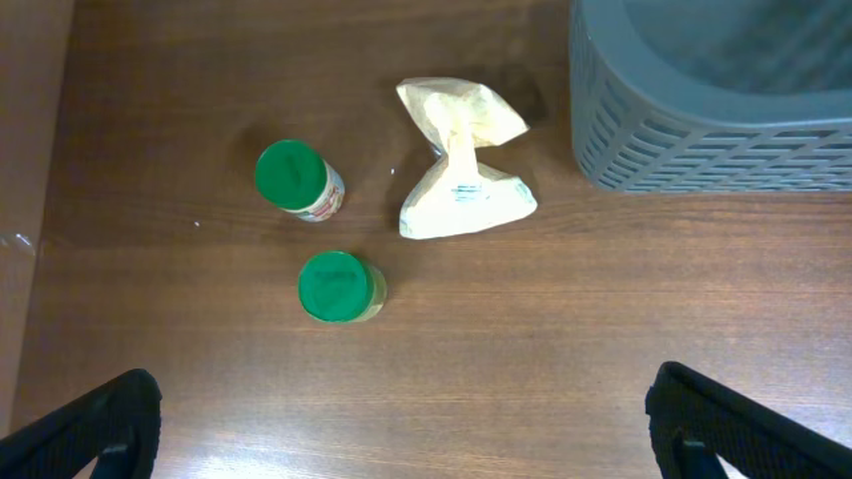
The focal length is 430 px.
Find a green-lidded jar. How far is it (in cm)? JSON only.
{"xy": [341, 281], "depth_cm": 39.0}
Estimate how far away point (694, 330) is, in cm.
41.9
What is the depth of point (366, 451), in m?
0.44
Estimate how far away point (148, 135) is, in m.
0.55
